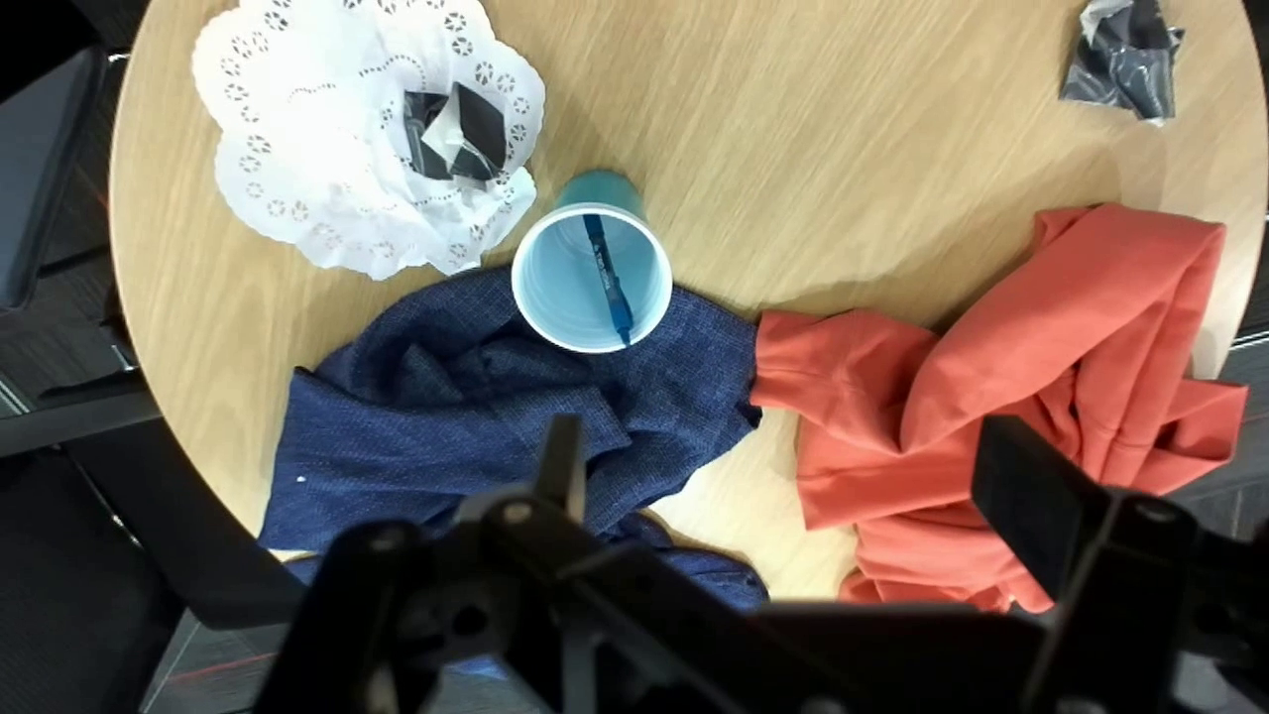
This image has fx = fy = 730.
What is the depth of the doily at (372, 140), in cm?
49.6
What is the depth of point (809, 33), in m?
0.485
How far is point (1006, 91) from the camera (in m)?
0.508
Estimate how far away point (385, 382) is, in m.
0.553
